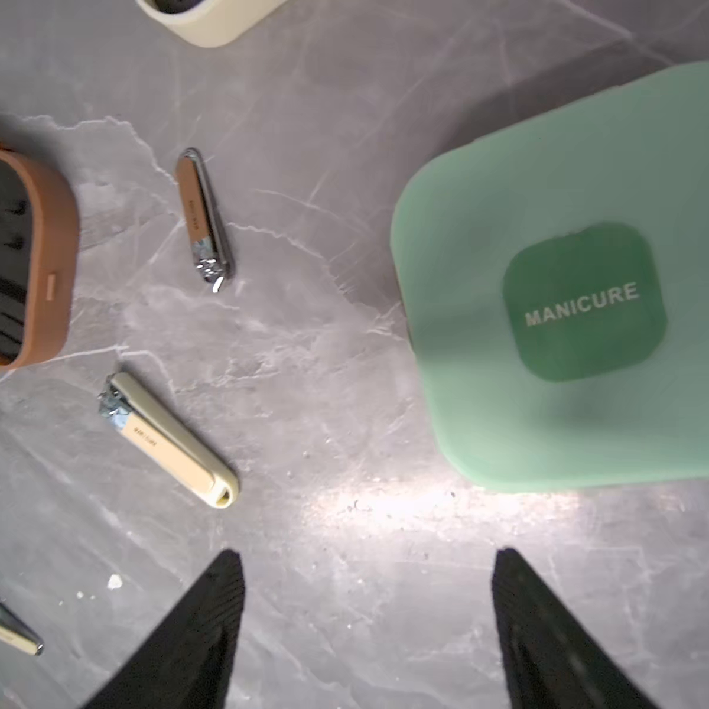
Q: Camera distance of the small cream clipper located at (x=135, y=412)?
A: 20.0 cm
Q: How far is the mint green case located at (x=640, y=193) away from the small cream clipper located at (x=135, y=412)?
A: 21.9 cm
